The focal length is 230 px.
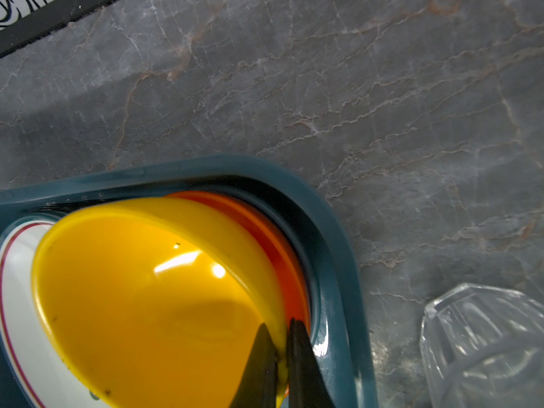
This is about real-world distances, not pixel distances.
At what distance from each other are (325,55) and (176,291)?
0.516 ft

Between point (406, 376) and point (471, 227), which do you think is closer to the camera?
point (471, 227)

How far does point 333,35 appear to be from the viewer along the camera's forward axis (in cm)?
13.5

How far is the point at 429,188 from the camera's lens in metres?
0.130

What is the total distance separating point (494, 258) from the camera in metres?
0.125

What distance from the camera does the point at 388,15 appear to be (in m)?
0.125

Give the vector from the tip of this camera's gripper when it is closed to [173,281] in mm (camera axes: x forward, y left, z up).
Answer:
(35, 57, 9)

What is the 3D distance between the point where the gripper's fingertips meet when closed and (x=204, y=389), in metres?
0.060

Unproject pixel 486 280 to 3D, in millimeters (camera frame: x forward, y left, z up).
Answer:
(128, -124, -41)

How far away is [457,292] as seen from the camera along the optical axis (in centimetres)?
13.3

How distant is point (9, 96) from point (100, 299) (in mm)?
269

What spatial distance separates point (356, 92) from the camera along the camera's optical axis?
5.34 inches

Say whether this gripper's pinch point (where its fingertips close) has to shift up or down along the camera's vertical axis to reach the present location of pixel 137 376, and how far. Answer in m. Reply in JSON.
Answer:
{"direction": "down", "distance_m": 0.034}

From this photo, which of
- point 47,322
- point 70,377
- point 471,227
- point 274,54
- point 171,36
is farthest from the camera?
point 70,377

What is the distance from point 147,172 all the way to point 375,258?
137 mm

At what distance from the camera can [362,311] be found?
0.265 feet

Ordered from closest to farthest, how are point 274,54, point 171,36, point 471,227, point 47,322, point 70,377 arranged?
point 47,322
point 471,227
point 274,54
point 171,36
point 70,377

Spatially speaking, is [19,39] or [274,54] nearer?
[274,54]

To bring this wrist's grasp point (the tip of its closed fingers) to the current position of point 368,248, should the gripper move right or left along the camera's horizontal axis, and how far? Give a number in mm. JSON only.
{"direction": "right", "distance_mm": 61}

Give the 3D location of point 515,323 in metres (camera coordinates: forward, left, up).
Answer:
(0.126, -0.139, -0.064)

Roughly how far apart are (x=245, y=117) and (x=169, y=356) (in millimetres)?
144

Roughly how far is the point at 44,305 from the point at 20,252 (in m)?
0.159

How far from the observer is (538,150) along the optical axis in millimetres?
112

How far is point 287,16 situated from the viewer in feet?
0.467

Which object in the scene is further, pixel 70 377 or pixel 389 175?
pixel 70 377

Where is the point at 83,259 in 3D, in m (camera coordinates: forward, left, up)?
(0.106, 0.085, -0.023)

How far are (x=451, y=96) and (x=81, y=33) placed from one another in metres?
0.284
